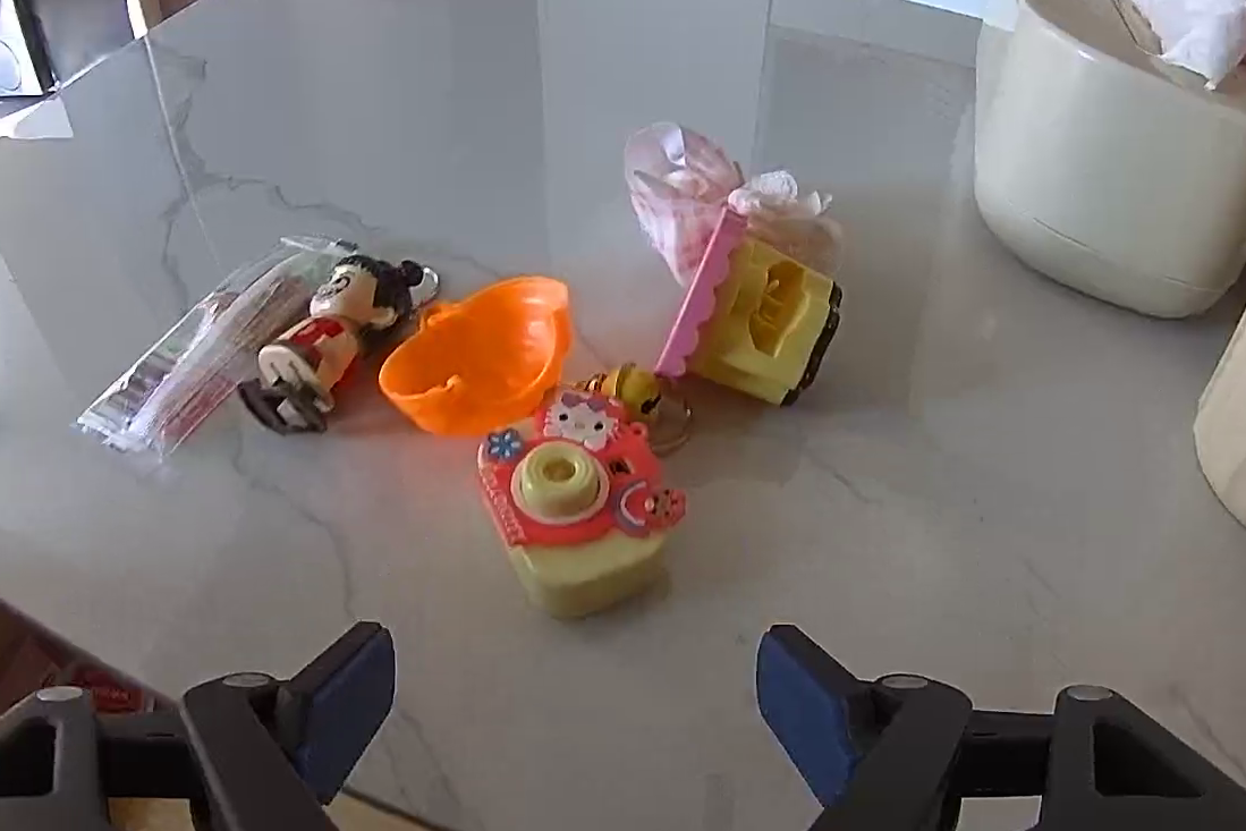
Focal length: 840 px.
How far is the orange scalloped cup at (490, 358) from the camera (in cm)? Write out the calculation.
Physical size ≈ 6.2 cm
Endpoints: (385, 395), (570, 330)
Size in pixels = √((570 − 385)² + (395 − 330)²) = 196 px
Depth = focal length × physical size / size in pixels = 840 × 6.2 / 196 = 26.6 cm
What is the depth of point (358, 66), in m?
0.475
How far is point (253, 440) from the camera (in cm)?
27.7
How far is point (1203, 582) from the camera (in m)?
0.227
